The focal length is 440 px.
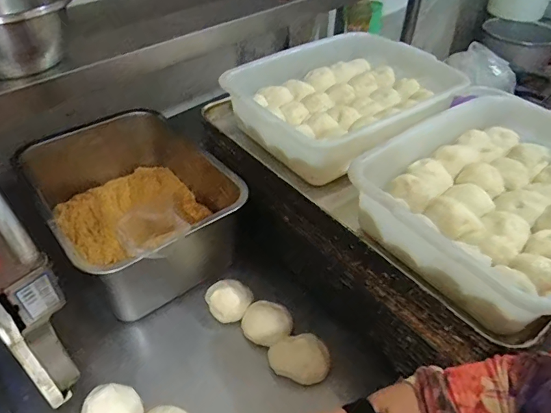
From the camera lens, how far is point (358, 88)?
2.546 feet

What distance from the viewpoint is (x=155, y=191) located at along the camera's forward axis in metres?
0.827

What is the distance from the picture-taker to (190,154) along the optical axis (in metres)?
0.780

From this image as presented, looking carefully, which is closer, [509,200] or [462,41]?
[509,200]

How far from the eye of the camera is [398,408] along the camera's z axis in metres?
0.343

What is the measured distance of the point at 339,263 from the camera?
1.912ft

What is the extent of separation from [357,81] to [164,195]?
41.1 centimetres

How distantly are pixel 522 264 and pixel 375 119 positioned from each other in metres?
0.306

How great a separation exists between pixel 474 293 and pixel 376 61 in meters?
0.514

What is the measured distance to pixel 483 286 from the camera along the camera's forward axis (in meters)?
0.425

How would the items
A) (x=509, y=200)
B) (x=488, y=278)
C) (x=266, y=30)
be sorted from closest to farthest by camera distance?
(x=488, y=278), (x=509, y=200), (x=266, y=30)

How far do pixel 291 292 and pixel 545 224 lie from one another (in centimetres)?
36.1

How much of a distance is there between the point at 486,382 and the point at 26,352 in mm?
469

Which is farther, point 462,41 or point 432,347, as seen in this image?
point 462,41

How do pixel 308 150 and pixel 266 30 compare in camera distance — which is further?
pixel 266 30

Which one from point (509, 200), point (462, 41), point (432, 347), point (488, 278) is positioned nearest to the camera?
point (488, 278)

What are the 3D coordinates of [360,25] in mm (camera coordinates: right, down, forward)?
(245, -524, 1266)

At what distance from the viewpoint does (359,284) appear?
1.852 ft

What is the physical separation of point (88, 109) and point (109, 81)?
8.2 cm

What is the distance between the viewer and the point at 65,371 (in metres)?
0.533

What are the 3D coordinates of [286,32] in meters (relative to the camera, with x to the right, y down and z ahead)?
(0.032, -0.487, 1.228)

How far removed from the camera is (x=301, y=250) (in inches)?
25.13

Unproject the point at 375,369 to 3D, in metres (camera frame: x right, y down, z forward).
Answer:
(0.139, 0.226, 0.606)
